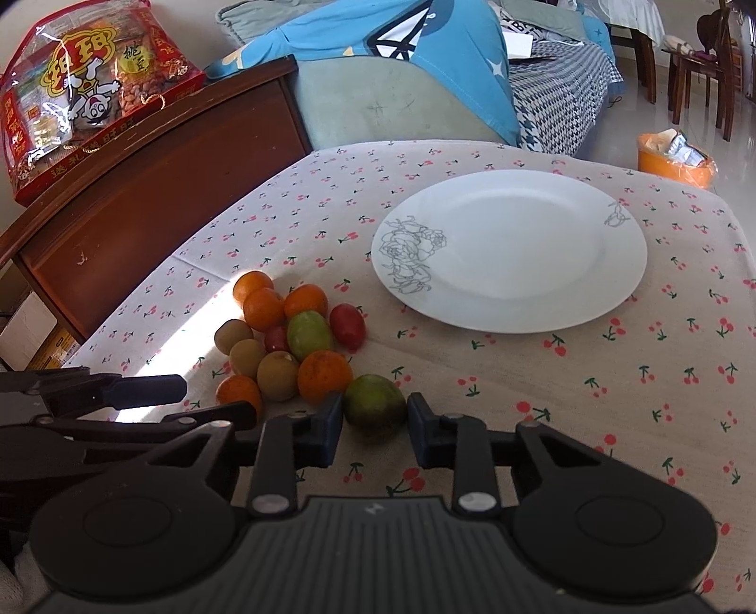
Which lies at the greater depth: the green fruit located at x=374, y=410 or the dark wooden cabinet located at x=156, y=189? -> the dark wooden cabinet
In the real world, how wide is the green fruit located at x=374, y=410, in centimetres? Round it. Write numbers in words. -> three centimetres
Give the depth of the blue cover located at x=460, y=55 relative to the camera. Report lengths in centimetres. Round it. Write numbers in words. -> thirty centimetres
